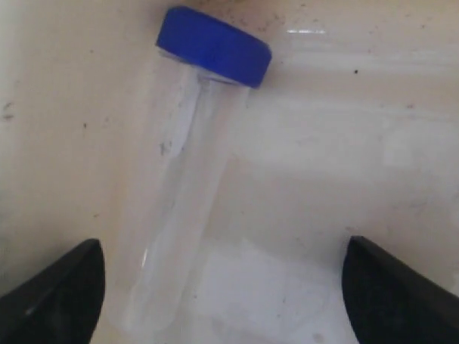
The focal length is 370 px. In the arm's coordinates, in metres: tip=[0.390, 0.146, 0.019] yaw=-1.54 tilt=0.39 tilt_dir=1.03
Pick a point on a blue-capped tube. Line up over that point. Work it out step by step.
Blue-capped tube: at (184, 204)
Going straight down, the gripper lands at: (239, 247)
Error right in the picture ≈ -0.022 m
Error up in the picture ≈ 0.015 m
Picture right, in the arm's axes = (cos(yaw), sin(yaw)) = (cos(-1.54), sin(-1.54)) = (0.031, -1.000)
Picture up, in the arm's axes = (-sin(yaw), cos(yaw)) = (1.000, 0.031)
Move = error right · picture right + error up · picture up = -0.022 · (0.031, -1.000) + 0.015 · (1.000, 0.031) = (0.014, 0.022) m
Target = tip + move = (0.390, 0.146) + (0.014, 0.022) = (0.404, 0.168) m
Distance to move = √(0.014² + 0.022²) = 0.026 m
Lined up to begin with (within 0.02 m)? 0.026 ≥ 0.02, so no
